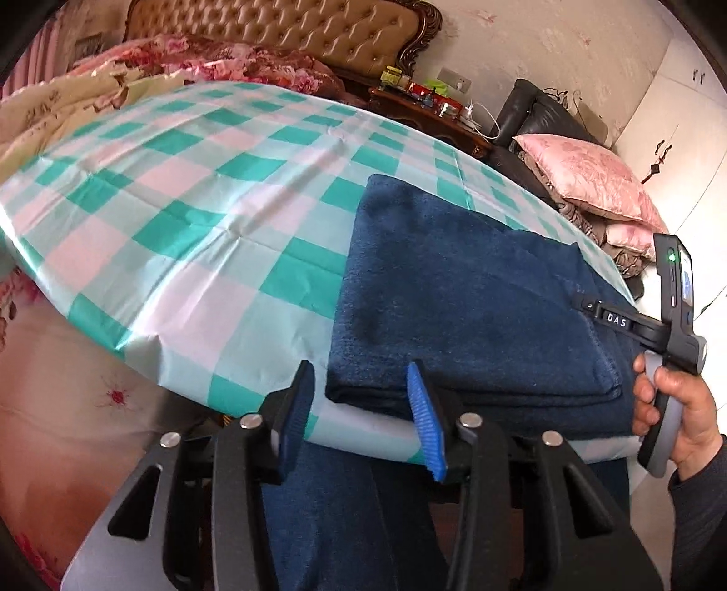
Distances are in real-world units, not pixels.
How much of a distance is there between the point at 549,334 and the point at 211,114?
480 millimetres

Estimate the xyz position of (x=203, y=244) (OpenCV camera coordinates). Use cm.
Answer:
(-10.5, -3.6, 16.0)

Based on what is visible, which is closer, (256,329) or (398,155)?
(256,329)

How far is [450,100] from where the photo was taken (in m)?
1.034

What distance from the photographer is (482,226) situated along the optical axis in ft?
0.815

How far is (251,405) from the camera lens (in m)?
0.119

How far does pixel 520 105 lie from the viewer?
955 millimetres

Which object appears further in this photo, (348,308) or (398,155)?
(398,155)

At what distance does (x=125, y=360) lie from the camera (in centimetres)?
10.4

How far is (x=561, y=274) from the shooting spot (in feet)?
0.939

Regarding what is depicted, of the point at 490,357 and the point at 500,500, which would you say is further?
the point at 490,357

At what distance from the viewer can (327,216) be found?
21.8cm

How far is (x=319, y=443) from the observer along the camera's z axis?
127 millimetres

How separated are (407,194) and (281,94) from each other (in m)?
0.449

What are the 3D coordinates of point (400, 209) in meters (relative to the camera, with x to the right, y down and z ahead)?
(0.031, -0.074, 0.223)

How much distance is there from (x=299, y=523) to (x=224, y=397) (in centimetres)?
8.3

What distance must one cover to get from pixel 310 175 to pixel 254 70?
75.8 centimetres
